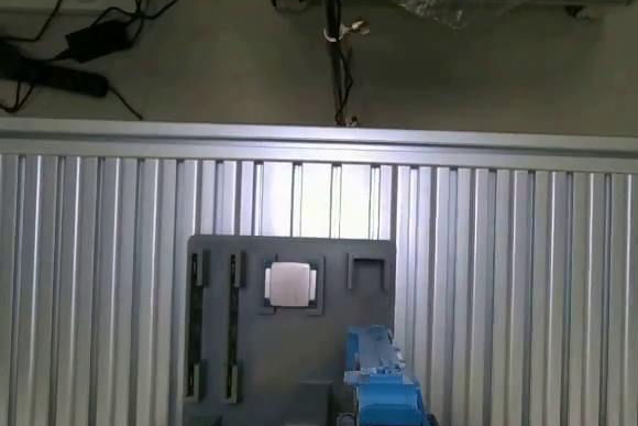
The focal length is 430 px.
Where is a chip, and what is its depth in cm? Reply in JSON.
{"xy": [293, 284], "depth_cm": 41.2}
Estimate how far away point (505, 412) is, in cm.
43.7
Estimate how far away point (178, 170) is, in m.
0.438
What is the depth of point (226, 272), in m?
0.424
